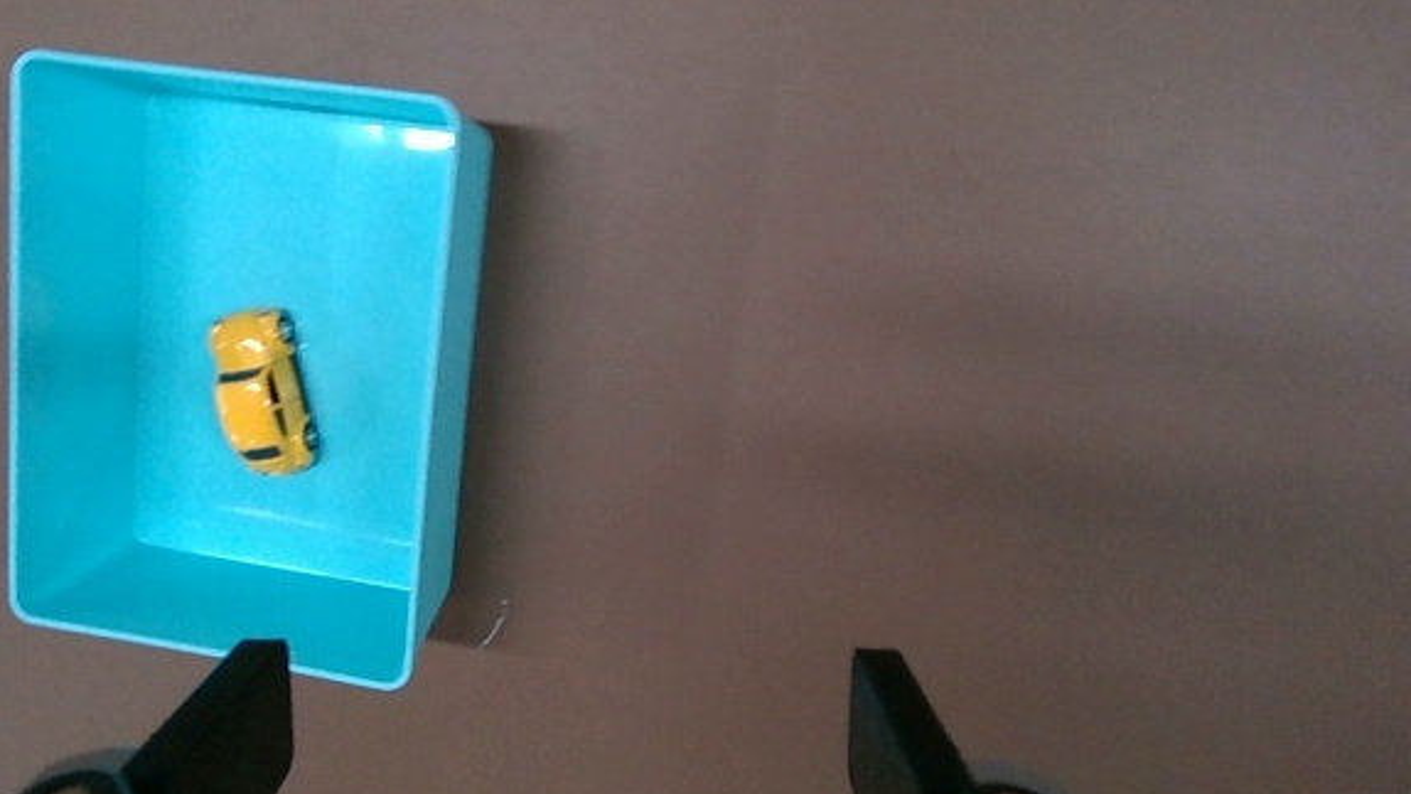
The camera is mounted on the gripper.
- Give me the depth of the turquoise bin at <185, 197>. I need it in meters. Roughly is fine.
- 0.60 meters
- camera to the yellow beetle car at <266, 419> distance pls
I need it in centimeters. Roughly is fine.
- 58 centimeters
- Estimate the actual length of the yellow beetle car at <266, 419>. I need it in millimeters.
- 102 millimeters
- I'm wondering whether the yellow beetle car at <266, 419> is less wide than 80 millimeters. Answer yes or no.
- yes
